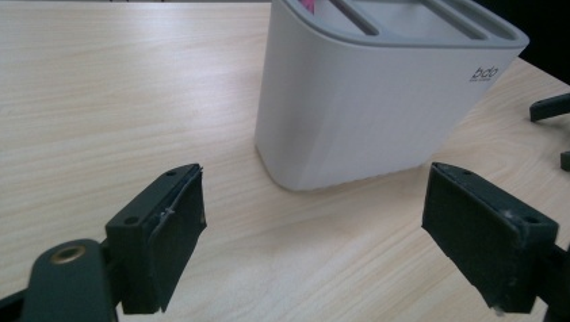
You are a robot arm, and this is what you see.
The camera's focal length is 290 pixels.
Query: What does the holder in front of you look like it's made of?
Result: It looks like it's made of smooth plastic.
Query: The caddy located at (378, 100) vs the spot at (345, 196): is the first one nearer the camera? (yes/no)
Result: Yes.
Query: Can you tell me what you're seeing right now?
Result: I see a light-coloured holder with openings in its top standing on a pale wood-grain surface, with my black gripper fingers on either side in front of it.
Query: Identify the one closer to the camera: the spot at (176, 140) or the spot at (421, 117).
Result: The spot at (421, 117).
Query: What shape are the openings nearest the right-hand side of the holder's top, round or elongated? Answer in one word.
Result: Elongated
Query: what is distance of the spot at (8, 196) to the camera
Result: ~161 mm.
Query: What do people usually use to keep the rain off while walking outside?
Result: An umbrella or raincoat
